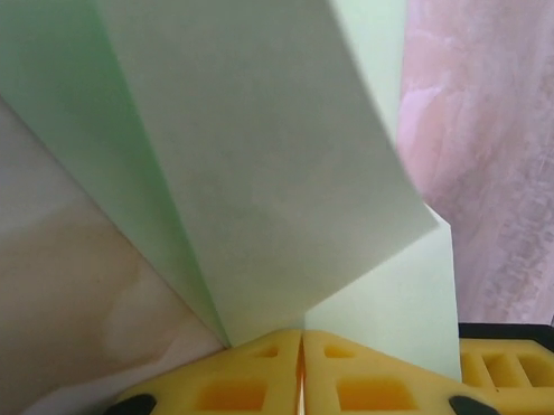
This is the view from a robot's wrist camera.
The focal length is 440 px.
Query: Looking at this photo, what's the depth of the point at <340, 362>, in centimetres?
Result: 7.5 cm
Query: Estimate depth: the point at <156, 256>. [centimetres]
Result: 6.4 cm
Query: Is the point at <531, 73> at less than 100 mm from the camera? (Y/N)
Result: N
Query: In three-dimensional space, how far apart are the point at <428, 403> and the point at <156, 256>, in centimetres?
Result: 4.4 cm
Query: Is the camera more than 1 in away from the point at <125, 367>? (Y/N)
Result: Y
